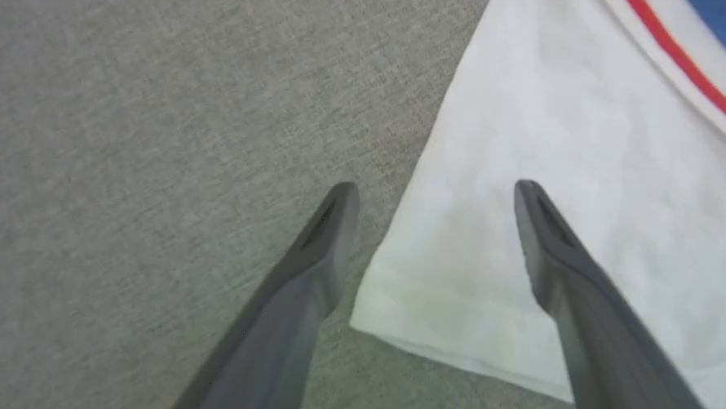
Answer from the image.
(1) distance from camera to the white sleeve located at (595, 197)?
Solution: about 110 millimetres
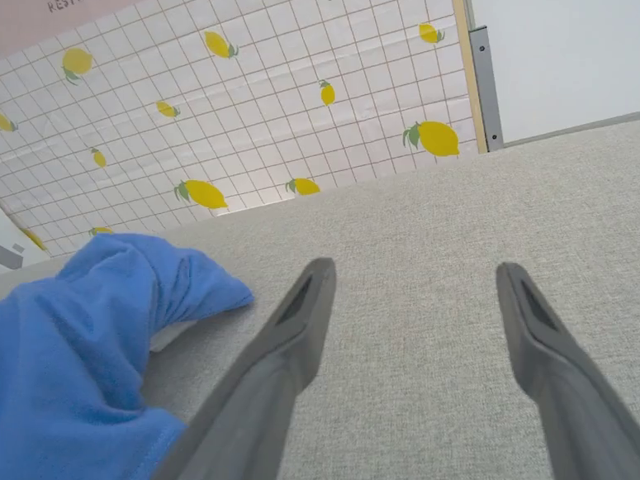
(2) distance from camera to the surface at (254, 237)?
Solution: about 394 millimetres
